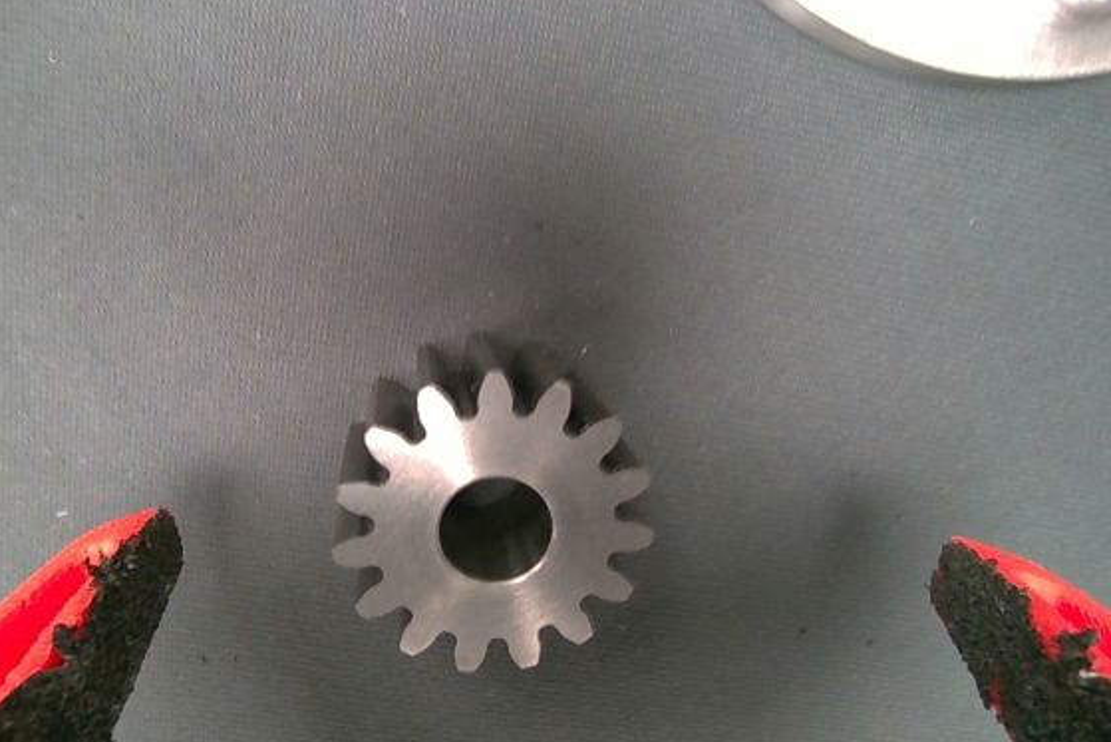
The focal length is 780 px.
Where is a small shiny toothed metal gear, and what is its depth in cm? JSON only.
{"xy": [521, 563], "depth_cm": 9.9}
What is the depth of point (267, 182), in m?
0.105
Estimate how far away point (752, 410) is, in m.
0.121
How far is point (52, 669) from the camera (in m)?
0.069
